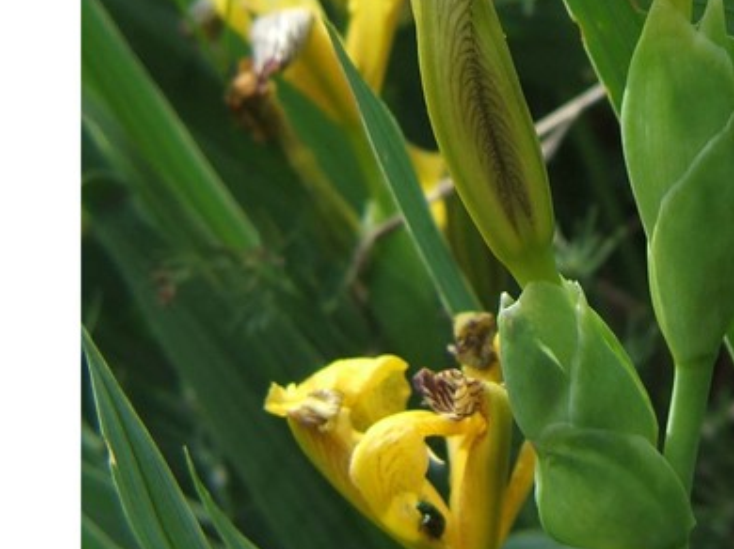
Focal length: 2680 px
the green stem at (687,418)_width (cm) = 0.4
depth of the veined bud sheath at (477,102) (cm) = 33.6
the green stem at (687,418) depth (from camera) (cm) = 32.8
